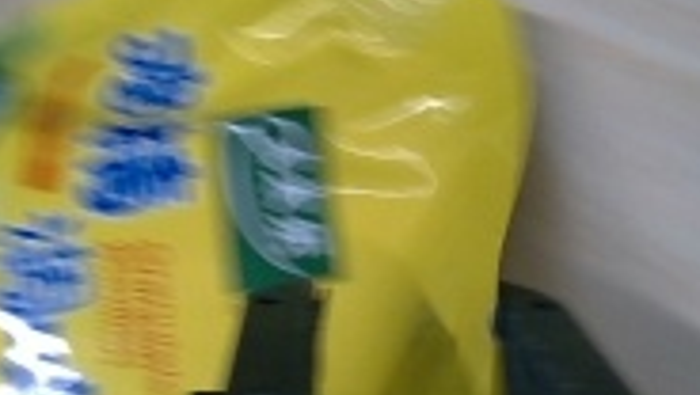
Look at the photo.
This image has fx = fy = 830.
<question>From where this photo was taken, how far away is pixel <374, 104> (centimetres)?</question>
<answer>The camera is 12.8 centimetres from pixel <374, 104>.</answer>
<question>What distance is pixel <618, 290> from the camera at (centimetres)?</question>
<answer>I'd say 12.5 centimetres.</answer>
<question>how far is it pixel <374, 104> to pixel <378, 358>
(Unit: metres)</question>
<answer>Estimated: 0.045 metres.</answer>
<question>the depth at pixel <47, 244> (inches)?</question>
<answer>5.8 inches, roughly.</answer>
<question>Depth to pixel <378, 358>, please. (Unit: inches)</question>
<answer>Somewhere near 3.8 inches.</answer>
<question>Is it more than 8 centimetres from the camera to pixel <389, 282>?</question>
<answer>yes</answer>
